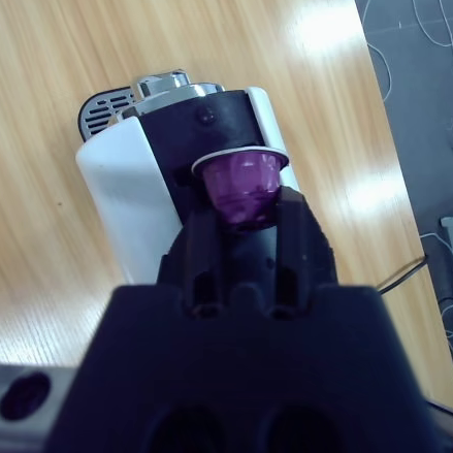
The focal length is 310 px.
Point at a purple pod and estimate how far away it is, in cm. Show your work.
Location: (241, 176)
Opposite edges: (224, 221), (245, 148)
Size in the image = sqrt((245 - 224)^2 + (221 - 148)^2) = 76 px
Actual size ≈ 2.8 cm
Distance from the camera = focal length * actual size / size in the image = 310 * 2.8 / 76 = 11.4 cm
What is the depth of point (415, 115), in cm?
157.3
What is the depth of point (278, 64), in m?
0.386
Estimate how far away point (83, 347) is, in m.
0.302
